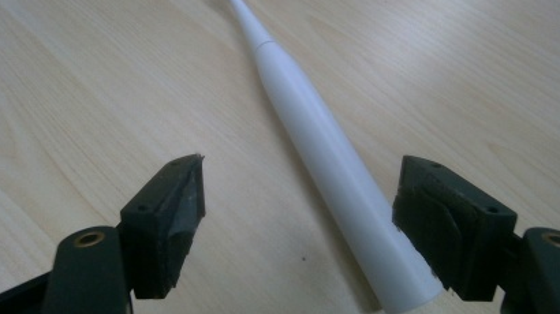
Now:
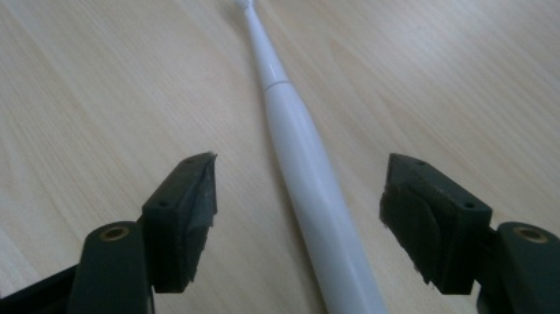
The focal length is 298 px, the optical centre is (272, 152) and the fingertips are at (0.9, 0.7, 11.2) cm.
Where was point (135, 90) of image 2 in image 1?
[133, 67]
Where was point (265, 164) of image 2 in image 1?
[264, 119]
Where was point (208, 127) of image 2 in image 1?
[204, 92]
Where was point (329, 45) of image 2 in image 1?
[308, 20]
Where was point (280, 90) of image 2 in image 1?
[269, 48]
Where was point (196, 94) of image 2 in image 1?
[190, 66]
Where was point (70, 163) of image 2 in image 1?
[74, 133]
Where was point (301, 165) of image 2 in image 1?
[300, 108]
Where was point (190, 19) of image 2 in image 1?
[178, 8]
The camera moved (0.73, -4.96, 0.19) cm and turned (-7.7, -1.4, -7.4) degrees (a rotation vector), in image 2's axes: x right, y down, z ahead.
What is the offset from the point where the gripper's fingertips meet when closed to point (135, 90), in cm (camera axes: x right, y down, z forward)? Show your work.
In image 1: (133, 67)
Lens distortion: small
Without the rotation = (133, 67) rotated by (7.7, 1.4, 7.4) degrees = (150, 5)
Disparity in y = 5 − 90 = -85 px
Pixels from centre = 5 − 152 = -147 px
Depth = (focal length × move down − pixels from centre × move ahead) ÷ disparity = (298 × (-4.96) − (-147) × 0.19) ÷ (-85) = (-1478.08 − (-27.93)) ÷ (-85) = -1450.15 ÷ (-85) = 17.1 cm
Right of the camera = (x − centre x) × depth ÷ focal length = (135 − 272) × 17.1 ÷ 298 = -7.9 cm
Down from the camera = (y − centre y) × depth ÷ focal length = (90 − 152) × 17.1 ÷ 298 = -3.6 cm
Offset = (right, down, depth) − fingertips = (-7.9, -3.6, 17.1) − (0.9, 0.7, 11.2) = (-8.8, -4.3, 5.9) cm
Between the fingers? no
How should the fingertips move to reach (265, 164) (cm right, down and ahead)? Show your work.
In image 1: (264, 119)
Lens distortion: small
Without the rotation = (264, 119) rotated by (7.7, 1.4, 7.4) degrees = (278, 77)
Disparity in y = 77 − 164 = -87 px
Pixels from centre = 77 − 152 = -75 px
Depth = (focal length × move down − pixels from centre × move ahead) ÷ disparity = (298 × (-4.96) − (-75) × 0.19) ÷ (-87) = (-1478.08 − (-14.25)) ÷ (-87) = -1463.83 ÷ (-87) = 16.8 cm
Right of the camera = (x − centre x) × depth ÷ focal length = (265 − 272) × 16.8 ÷ 298 = -0.4 cm
Down from the camera = (y − centre y) × depth ÷ focal length = (164 − 152) × 16.8 ÷ 298 = 0.7 cm
Offset = (right, down, depth) − fingertips = (-0.4, 0.7, 16.8) − (0.9, 0.7, 11.2) = (-1.3, 0.0, 5.6) cm
Between the fingers? no
